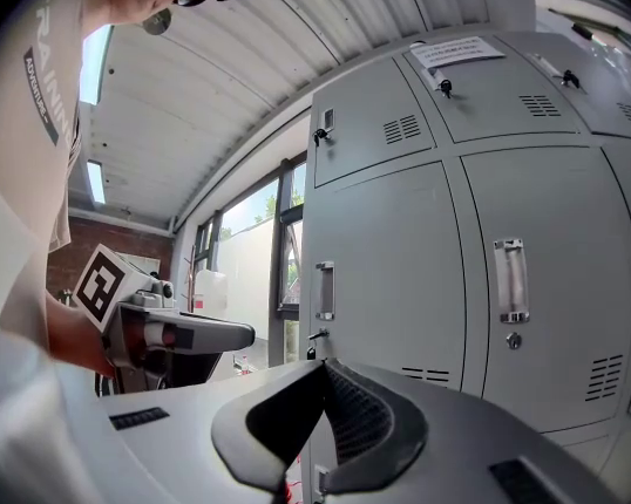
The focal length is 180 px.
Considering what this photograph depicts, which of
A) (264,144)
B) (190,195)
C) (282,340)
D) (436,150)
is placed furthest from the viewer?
(190,195)

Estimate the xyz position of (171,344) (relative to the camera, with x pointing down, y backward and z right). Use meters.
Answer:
(0.081, -0.126, -0.134)

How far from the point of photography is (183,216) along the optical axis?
121.74 inches

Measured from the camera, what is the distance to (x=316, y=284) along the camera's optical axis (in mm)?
338

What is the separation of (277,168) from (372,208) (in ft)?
6.403

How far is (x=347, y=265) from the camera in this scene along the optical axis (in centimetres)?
30.5

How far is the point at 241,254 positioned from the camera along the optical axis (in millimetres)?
2113

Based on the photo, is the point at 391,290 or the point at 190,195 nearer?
the point at 391,290

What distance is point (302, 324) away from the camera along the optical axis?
33.7cm

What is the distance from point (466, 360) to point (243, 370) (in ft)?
6.361

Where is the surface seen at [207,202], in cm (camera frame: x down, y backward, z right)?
(-80.6, -255.0, -169.7)

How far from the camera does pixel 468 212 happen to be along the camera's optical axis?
0.201 meters

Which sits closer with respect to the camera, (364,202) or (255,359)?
(364,202)

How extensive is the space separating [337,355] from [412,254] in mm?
210

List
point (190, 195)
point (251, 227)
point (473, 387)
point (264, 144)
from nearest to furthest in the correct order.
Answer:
point (473, 387) → point (264, 144) → point (251, 227) → point (190, 195)

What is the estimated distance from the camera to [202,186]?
2.426 metres

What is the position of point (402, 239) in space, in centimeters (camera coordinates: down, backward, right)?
(-2.1, -25.5, 13.4)

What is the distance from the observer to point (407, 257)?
0.245 metres

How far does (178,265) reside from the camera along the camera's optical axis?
9.605ft

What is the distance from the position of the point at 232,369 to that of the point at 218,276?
2.385ft

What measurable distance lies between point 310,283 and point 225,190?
98.01 inches

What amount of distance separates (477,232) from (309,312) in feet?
1.025

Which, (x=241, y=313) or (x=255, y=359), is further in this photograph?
(x=241, y=313)
